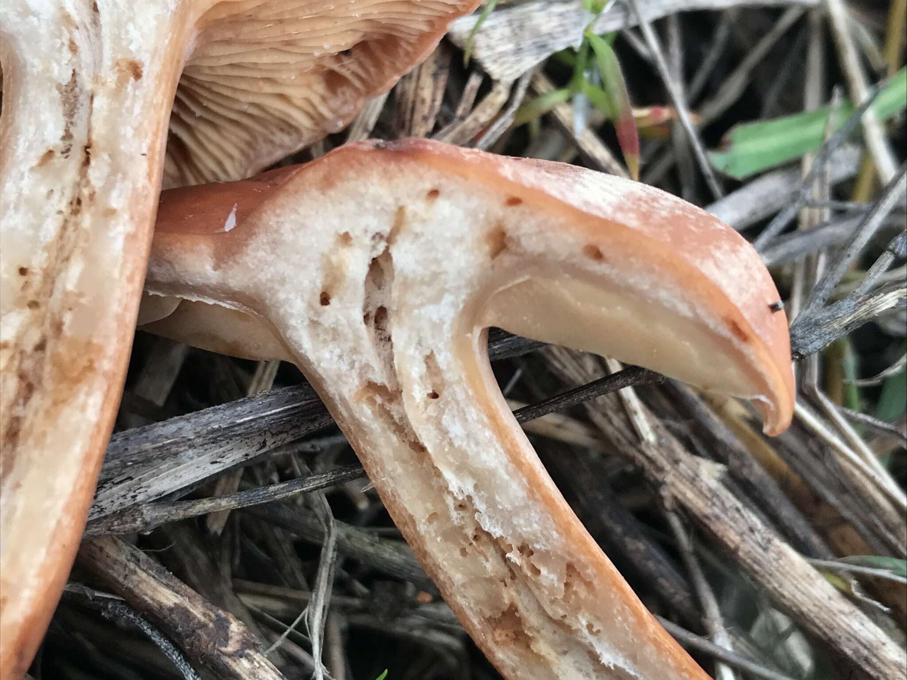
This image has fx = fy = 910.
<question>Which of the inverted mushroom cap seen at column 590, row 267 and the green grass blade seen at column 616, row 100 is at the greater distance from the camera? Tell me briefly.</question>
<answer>The green grass blade, by depth.</answer>
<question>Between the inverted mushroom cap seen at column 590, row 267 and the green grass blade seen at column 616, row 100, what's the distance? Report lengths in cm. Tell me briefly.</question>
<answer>I'd say 4.1 cm.</answer>
